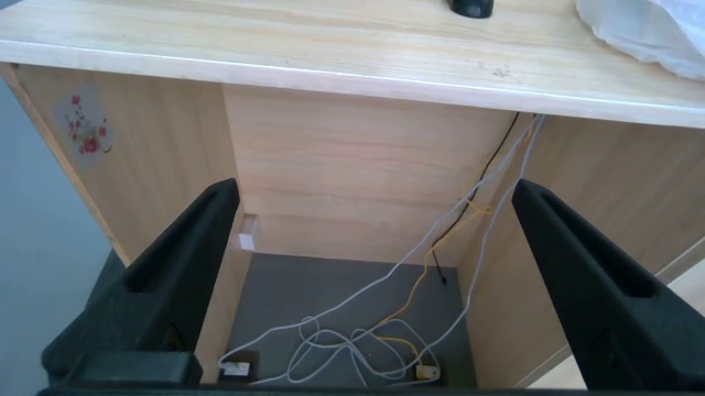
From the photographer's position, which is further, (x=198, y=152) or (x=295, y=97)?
(x=295, y=97)

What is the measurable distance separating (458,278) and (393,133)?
63.5 centimetres

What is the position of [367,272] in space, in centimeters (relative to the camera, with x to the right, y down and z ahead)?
(4.6, 23.7, 130.7)

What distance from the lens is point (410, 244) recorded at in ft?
4.152

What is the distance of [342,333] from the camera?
116.3 centimetres

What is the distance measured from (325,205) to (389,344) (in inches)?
18.75

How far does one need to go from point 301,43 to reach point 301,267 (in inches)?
41.54

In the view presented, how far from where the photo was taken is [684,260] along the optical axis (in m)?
0.503

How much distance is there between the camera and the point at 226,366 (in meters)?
1.067

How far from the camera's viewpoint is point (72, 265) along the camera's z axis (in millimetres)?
1101

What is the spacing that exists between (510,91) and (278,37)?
0.668 feet

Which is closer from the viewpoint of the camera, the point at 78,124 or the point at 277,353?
the point at 78,124

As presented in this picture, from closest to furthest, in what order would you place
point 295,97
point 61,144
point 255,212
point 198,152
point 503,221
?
point 61,144 < point 198,152 < point 295,97 < point 503,221 < point 255,212

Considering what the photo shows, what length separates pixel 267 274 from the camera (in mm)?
1282

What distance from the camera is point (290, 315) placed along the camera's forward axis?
1.193m

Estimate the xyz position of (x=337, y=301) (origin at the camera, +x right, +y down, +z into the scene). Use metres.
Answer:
(-0.055, 0.322, 1.233)

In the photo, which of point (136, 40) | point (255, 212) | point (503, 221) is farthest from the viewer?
point (255, 212)

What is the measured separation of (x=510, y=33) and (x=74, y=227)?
1.276 m

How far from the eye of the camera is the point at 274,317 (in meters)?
1.188

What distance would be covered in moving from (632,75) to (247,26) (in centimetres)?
36.1

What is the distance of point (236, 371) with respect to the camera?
1.060 metres

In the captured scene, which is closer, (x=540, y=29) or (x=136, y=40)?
(x=136, y=40)

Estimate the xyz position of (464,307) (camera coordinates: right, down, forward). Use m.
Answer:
(0.365, 0.341, 1.235)
